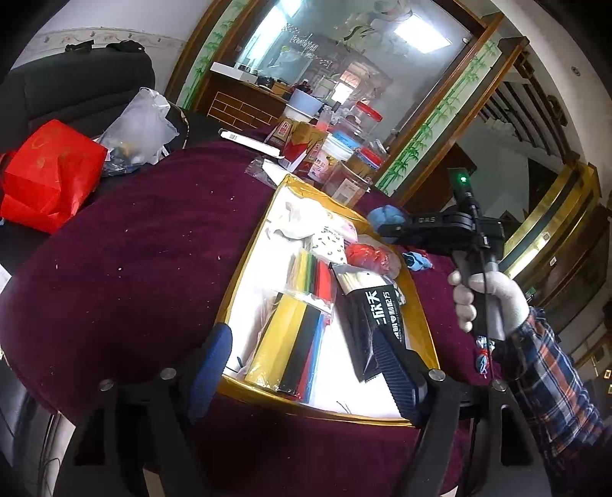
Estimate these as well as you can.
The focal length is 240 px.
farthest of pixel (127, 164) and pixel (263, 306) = Pixel (127, 164).
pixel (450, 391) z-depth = 2.4 inches.
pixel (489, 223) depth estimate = 7.8 inches.
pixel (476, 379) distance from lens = 12.6 inches.
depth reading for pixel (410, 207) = 182.2 inches.
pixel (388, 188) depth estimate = 59.3 inches.
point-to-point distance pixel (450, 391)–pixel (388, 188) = 64.8 inches.
